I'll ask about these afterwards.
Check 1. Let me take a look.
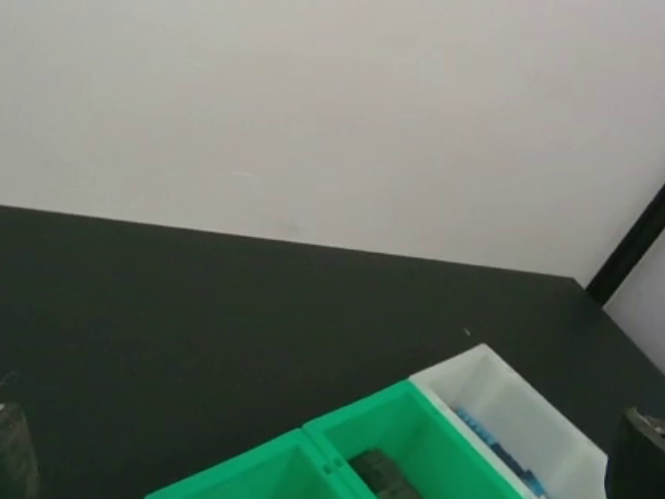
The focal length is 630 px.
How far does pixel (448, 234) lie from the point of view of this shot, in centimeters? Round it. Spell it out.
Eighty-six centimetres.
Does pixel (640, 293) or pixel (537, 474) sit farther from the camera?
Pixel (640, 293).
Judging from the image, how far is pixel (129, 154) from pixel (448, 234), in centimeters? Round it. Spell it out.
Forty-four centimetres.
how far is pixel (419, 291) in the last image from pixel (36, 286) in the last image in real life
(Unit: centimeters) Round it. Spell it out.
Forty-four centimetres.
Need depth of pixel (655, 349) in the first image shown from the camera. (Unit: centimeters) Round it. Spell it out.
Ninety-four centimetres.
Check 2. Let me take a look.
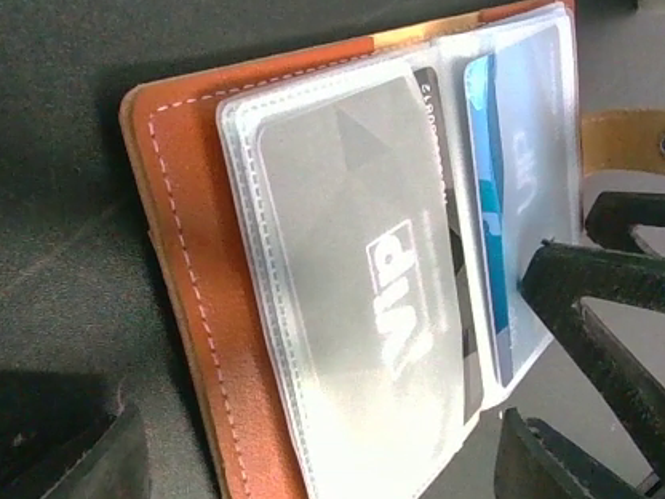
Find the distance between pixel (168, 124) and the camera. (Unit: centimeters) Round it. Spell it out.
Nine centimetres.
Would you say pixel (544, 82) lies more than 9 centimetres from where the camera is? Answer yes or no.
Yes.
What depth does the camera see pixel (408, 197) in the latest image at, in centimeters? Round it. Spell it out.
Thirteen centimetres.
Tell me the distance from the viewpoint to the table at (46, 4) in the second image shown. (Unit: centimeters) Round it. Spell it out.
Eight centimetres.
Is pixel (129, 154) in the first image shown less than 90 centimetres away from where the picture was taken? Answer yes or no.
Yes.
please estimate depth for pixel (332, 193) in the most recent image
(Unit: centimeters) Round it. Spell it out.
Eleven centimetres.
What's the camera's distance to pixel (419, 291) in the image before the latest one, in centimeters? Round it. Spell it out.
Seventy-eight centimetres.
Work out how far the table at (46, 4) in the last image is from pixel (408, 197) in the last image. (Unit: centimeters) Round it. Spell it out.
Eight centimetres.
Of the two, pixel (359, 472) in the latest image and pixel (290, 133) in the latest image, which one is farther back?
Pixel (359, 472) in the latest image.
